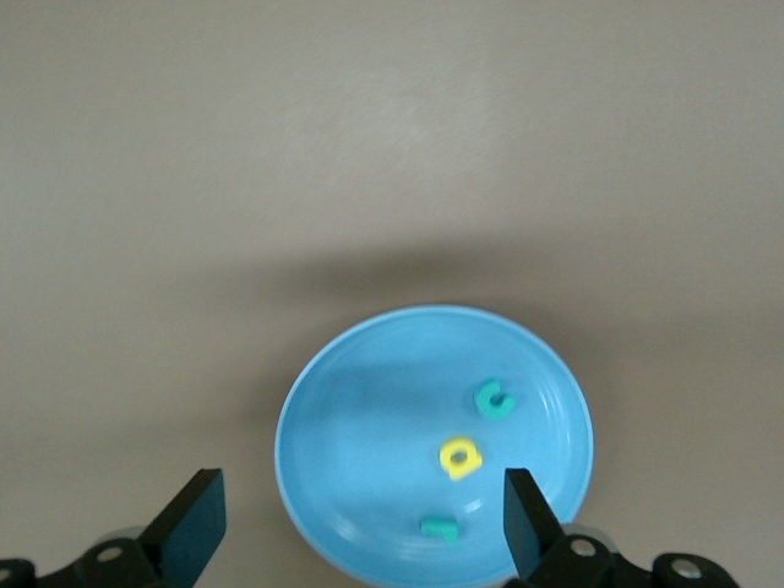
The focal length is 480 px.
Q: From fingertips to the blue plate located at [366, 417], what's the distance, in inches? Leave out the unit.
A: 5.7
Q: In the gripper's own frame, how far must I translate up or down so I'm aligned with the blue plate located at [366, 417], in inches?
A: down 1.0
